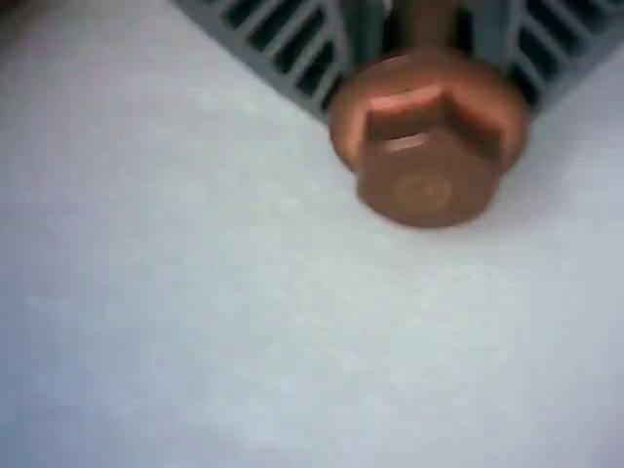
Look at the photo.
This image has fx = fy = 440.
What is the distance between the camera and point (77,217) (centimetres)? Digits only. 10.6
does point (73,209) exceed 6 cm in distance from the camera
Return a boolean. True
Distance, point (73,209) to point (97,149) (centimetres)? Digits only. 1.6
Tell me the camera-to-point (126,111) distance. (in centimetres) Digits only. 9.8
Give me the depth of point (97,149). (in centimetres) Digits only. 10.1
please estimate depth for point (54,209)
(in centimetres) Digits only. 10.5
